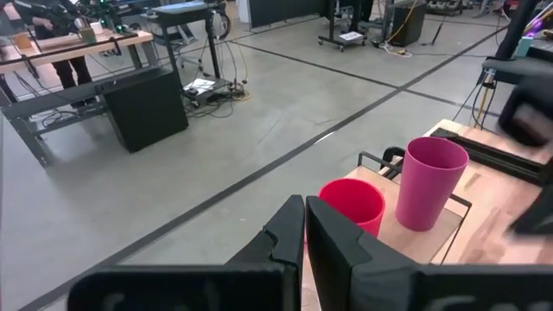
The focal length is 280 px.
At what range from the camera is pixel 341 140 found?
2.417 meters

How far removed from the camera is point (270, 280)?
0.113ft

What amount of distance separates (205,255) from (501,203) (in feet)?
4.620

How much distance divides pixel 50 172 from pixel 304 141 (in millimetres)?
2166

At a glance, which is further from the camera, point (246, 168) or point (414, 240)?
point (246, 168)

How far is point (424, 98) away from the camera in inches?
116.37

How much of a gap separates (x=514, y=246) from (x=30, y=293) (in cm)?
210.8

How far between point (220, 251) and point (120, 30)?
189.1 centimetres

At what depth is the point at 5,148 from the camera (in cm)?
268.3

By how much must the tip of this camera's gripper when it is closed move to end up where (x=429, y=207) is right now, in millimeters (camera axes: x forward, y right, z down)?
(283, 202, 51)

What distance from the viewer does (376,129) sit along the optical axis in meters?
2.544

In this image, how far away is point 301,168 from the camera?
2.154 metres

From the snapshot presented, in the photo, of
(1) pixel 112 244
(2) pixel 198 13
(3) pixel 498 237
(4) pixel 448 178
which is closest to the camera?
(4) pixel 448 178

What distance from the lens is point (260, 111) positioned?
292.6cm

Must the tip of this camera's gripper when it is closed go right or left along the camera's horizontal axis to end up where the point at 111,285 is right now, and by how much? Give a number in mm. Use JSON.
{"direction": "left", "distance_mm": 31}

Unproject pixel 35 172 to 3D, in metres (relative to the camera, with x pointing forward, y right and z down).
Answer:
(2.345, -2.061, 0.118)

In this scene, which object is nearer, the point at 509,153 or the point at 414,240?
the point at 414,240

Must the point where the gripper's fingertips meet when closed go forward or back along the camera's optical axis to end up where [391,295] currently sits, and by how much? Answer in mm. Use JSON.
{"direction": "back", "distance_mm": 68}

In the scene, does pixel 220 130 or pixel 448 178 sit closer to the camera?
pixel 448 178

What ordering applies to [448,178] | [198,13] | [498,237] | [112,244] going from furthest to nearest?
[198,13] > [112,244] > [498,237] > [448,178]

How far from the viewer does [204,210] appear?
186.5 centimetres

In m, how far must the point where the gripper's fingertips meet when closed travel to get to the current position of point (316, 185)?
1.907

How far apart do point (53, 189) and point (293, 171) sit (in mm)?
1875

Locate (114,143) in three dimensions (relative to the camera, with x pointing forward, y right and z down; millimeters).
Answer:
(2610, -1545, -137)

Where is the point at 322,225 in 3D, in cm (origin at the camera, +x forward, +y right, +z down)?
(7.9, 1.2, 1.9)

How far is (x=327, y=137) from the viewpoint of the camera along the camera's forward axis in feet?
8.090

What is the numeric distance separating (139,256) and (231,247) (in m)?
0.534
